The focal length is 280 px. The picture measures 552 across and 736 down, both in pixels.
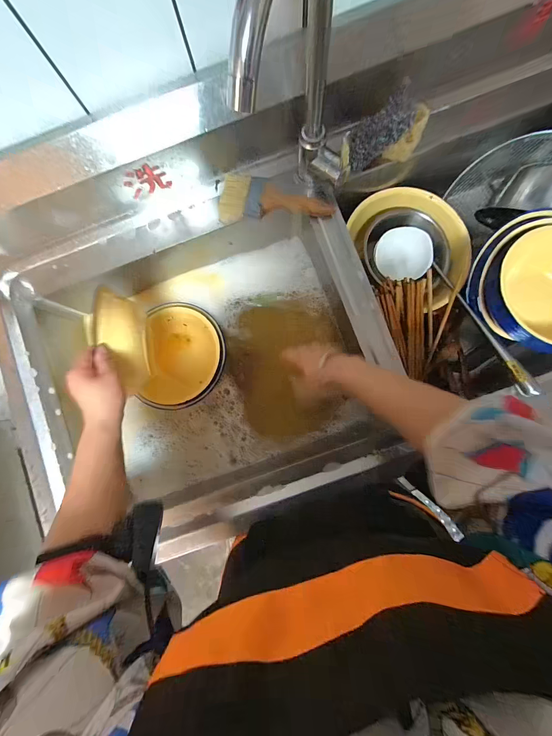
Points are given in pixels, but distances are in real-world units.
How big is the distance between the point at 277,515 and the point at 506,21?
0.785m

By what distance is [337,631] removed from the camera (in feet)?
0.564

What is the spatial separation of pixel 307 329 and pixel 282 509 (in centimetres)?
34.0

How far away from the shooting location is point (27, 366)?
1.576ft

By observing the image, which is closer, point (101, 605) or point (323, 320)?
point (101, 605)

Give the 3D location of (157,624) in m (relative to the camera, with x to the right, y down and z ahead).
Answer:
(-0.130, 0.283, 0.312)

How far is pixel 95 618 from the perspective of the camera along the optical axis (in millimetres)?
247

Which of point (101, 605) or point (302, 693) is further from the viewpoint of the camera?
point (101, 605)

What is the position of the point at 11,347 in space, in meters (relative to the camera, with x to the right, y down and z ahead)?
(-0.447, -0.034, 0.477)

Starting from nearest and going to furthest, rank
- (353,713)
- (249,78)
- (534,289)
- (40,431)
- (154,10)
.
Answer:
(353,713) < (249,78) < (154,10) < (40,431) < (534,289)

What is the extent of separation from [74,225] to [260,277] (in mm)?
335

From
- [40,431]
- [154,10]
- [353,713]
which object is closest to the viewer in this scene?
[353,713]

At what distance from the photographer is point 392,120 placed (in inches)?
16.60

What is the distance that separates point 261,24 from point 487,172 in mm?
612

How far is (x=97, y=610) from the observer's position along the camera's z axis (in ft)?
0.824

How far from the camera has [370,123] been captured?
1.445 feet

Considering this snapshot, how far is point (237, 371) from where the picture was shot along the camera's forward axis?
59.3 cm

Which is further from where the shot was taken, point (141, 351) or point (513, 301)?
point (513, 301)

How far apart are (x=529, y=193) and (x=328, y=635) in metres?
0.729

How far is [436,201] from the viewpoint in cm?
54.8

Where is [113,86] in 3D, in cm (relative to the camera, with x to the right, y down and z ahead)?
(-20.0, -34.5, 34.6)

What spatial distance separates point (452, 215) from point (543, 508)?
544 millimetres

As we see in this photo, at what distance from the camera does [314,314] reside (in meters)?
0.584
